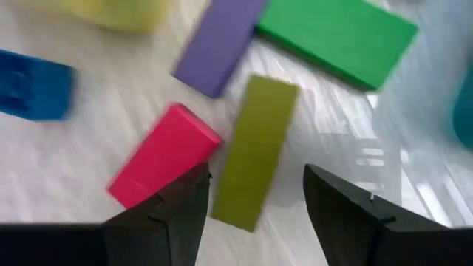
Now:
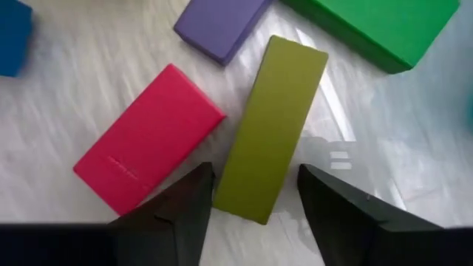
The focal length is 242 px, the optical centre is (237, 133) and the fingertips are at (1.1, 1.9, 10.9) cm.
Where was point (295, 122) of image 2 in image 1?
[274, 143]
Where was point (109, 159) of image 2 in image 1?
[133, 183]
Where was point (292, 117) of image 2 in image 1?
[271, 138]
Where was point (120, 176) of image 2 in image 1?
[142, 194]
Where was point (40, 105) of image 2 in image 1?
[81, 137]
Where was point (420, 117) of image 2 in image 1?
[399, 127]
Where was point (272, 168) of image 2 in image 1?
[257, 182]
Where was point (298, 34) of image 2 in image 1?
[278, 64]
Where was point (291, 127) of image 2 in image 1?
[271, 147]
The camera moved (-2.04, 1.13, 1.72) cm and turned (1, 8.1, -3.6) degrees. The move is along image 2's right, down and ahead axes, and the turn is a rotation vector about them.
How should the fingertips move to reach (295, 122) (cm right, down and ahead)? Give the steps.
In image 1: (274, 143)
Lens distortion: small
Without the rotation = (274, 143) rotated by (-1, -8.1, 3.6) degrees = (239, 148)
Shift in x = 239 - 295 = -56 px
Pixels from centre = 239 - 237 = 2 px
Depth = (focal length · move right - pixels from centre · move ahead) / shift = (242 · (-2.04) - 2 · 1.72) / (-56) = (-493.68 - 3.44) / (-56) = -497.12 / (-56) = 8.9 cm
Right of the camera = (x - centre x) · depth / focal length = (295 - 237) · 8.9 / 242 = 2.1 cm
Down from the camera = (y - centre y) · depth / focal length = (122 - 133) · 8.9 / 242 = -0.4 cm
Offset = (right, down, depth) - fingertips = (2.1, -0.4, 8.9) - (1.1, 1.9, 10.9) = (1.0, -2.3, -2.0) cm
Would the fingertips close on that exact spot? no
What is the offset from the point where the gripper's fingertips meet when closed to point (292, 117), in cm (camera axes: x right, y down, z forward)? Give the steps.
In image 1: (271, 138)
Lens distortion: small
Without the rotation = (271, 138) rotated by (-1, -8.1, 3.6) degrees = (236, 143)
Shift in x = 236 - 292 = -56 px
Pixels from centre = 236 - 237 = -1 px
Depth = (focal length · move right - pixels from centre · move ahead) / shift = (242 · (-2.04) - (-1) · 1.72) / (-56) = (-493.68 - (-1.72)) / (-56) = -491.96 / (-56) = 8.8 cm
Right of the camera = (x - centre x) · depth / focal length = (292 - 237) · 8.8 / 242 = 2.0 cm
Down from the camera = (y - centre y) · depth / focal length = (117 - 133) · 8.8 / 242 = -0.6 cm
Offset = (right, down, depth) - fingertips = (2.0, -0.6, 8.8) - (1.1, 1.9, 10.9) = (0.9, -2.5, -2.1) cm
Would the fingertips close on that exact spot? no
